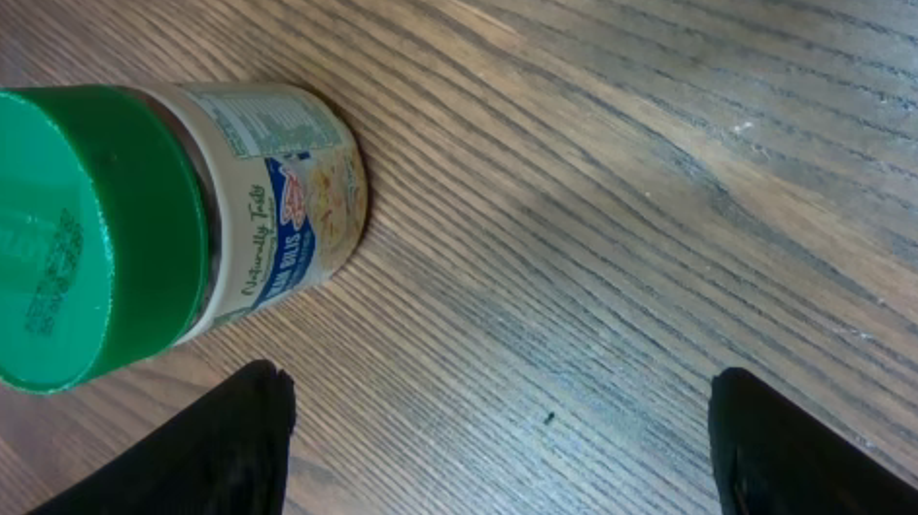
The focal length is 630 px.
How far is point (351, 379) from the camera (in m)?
0.21
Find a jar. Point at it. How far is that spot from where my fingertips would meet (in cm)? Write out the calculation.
Where the fingertips would meet: pixel (512, 398), depth ≈ 9.5 cm
Jar: pixel (141, 208), depth ≈ 12.6 cm
Forward = object depth - fingertip depth = 12.6 - 9.5 = 3.1 cm
Right of the fingertips ≈ -7.5 cm
Down from the fingertips ≈ -2.6 cm
Total distance = sqrt(forward^2 + right^2 + down^2) = sqrt(3.1^2 + (-7.5)^2 + (-2.6)^2) = 8.5 cm
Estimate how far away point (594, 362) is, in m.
0.17
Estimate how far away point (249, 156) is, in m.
0.15
